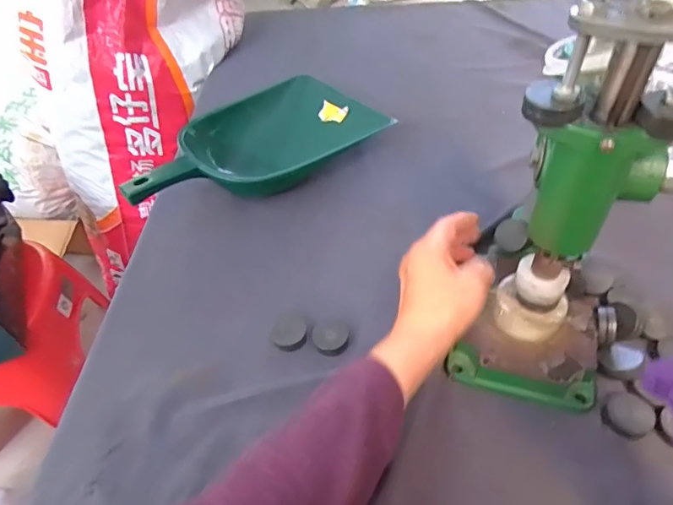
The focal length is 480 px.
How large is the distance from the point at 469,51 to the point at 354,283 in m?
0.539

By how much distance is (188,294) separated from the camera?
479mm

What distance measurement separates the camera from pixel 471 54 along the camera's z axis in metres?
0.832

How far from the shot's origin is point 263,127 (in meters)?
0.623

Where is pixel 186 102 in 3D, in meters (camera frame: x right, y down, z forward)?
(-0.261, -0.259, 0.813)

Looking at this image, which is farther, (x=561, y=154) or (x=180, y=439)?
(x=180, y=439)

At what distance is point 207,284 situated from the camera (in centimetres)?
49.2

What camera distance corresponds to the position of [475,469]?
0.356 meters

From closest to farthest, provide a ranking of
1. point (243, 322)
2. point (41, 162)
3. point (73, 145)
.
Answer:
point (243, 322), point (73, 145), point (41, 162)

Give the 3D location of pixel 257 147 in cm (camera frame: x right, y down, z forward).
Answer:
(-10.2, -13.5, 60.8)

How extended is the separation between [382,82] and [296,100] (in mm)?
200

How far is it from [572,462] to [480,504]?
8.4 centimetres

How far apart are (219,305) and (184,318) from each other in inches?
1.45

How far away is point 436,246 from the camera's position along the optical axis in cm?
37.6

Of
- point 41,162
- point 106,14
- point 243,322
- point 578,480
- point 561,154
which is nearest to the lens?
point 561,154

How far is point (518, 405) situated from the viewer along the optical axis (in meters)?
0.403

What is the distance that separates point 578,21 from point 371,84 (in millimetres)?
551

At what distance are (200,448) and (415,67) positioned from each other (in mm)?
684

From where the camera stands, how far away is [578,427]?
38.8 cm

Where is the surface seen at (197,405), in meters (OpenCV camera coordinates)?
(-0.122, 0.134, 0.410)

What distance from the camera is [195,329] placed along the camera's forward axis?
45.8 cm

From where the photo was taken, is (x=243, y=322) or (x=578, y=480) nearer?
(x=578, y=480)

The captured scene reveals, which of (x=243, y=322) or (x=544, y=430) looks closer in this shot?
(x=544, y=430)
